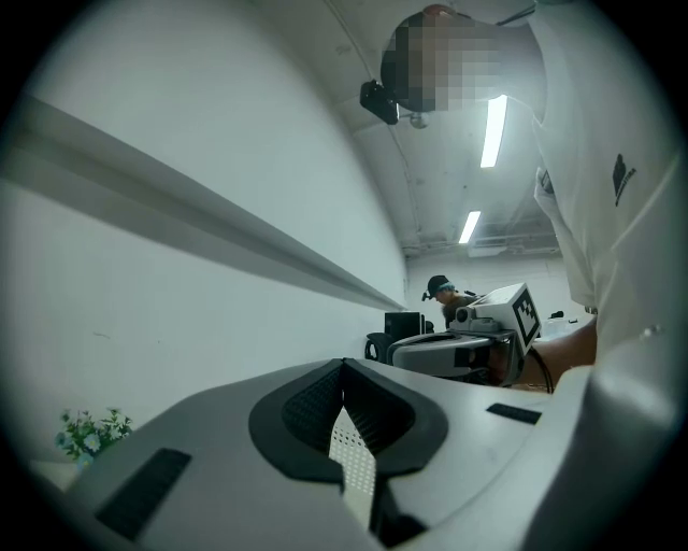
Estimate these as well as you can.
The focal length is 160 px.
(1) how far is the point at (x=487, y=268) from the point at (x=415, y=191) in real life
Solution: 3.23 meters
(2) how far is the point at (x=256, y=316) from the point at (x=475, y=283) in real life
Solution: 5.15 meters
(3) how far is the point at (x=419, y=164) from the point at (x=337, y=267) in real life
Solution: 2.58 meters
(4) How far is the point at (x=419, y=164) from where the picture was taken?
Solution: 2.30 meters
